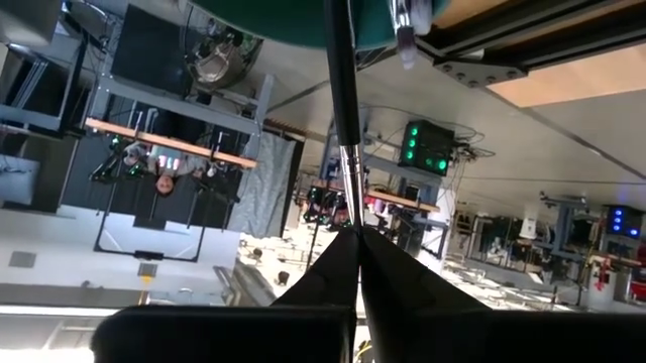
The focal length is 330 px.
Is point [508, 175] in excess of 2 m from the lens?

Yes

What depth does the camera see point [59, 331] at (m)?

2.788 m

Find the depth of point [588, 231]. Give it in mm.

5172 mm

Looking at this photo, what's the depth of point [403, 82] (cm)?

243.1 cm

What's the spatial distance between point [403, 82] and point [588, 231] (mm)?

4796 mm

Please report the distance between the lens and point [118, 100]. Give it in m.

2.583 m

